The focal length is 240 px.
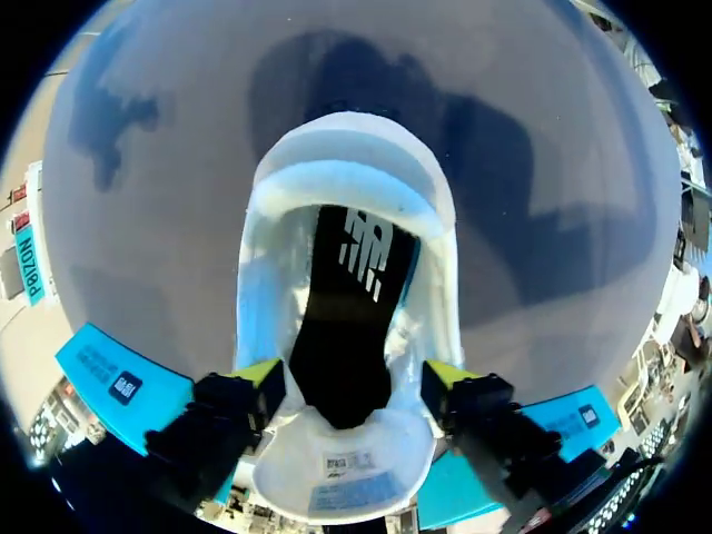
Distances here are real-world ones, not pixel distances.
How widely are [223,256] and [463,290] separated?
0.660 ft

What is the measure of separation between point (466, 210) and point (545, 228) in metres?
0.085

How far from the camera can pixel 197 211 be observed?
0.160m

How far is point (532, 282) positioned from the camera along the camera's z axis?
0.172 metres

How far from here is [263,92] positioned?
0.123 m

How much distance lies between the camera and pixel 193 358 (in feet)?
0.757

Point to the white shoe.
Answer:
(356,177)

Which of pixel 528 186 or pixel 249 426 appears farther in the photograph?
pixel 528 186

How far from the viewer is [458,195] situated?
0.149 meters

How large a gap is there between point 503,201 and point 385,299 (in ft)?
0.395

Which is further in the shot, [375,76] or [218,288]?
[218,288]

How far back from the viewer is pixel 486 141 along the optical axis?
13.1cm

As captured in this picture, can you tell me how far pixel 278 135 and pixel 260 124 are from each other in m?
0.018

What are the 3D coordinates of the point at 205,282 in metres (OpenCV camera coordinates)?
(-0.137, 0.009, 0.186)

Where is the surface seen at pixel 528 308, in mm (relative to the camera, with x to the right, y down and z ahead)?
(173, 36, 184)

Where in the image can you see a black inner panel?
(350, 299)

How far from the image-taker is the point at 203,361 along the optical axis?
23.0 centimetres

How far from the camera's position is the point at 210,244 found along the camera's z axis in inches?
6.73

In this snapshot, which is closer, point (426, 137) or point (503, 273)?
point (426, 137)
